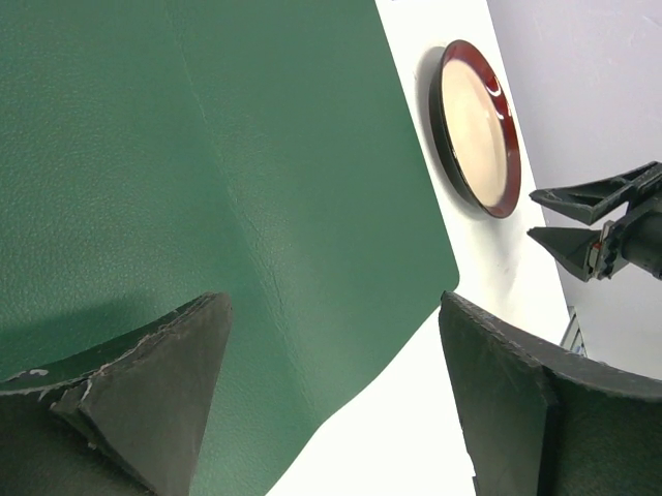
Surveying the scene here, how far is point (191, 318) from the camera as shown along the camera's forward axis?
0.370 feet

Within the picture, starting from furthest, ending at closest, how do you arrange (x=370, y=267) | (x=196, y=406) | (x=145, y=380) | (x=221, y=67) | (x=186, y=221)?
(x=370, y=267) > (x=221, y=67) > (x=186, y=221) > (x=196, y=406) > (x=145, y=380)

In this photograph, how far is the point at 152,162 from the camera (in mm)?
196

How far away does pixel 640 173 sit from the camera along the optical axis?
1.345 feet

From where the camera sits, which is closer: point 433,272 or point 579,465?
point 579,465

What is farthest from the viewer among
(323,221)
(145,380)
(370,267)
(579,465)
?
(370,267)

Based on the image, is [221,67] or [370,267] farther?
[370,267]

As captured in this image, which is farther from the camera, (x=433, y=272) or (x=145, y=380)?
(x=433, y=272)

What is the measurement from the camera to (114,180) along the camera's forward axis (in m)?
0.182

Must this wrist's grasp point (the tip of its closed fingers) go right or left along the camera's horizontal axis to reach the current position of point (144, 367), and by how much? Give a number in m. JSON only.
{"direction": "left", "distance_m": 0.040}

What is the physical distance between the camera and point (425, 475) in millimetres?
319

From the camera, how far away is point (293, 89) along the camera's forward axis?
0.273 m

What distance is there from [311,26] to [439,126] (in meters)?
0.162

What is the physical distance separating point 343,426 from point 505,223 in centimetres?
36.4

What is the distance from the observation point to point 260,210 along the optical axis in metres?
0.239

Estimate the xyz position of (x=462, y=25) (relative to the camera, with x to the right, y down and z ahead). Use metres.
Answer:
(0.168, -0.290, 0.513)

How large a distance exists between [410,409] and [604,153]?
51.7 centimetres

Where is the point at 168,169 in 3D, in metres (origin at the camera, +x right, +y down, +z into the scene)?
(-0.081, -0.041, 0.201)

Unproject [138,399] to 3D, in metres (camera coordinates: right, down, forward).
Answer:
(-0.040, 0.030, 0.082)

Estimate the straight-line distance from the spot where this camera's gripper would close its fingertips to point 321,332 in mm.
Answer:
116

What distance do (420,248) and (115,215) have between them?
0.254 m

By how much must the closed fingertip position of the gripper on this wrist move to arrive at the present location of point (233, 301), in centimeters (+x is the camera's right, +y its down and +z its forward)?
(-5.3, 0.8, 6.8)

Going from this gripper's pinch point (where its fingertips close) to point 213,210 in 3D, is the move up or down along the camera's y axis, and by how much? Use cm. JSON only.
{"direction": "up", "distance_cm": 4.0}

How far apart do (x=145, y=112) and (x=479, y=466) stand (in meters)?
0.202

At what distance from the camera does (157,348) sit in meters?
0.091

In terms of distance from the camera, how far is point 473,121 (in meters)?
0.469

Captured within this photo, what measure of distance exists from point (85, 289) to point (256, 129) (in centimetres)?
13.1
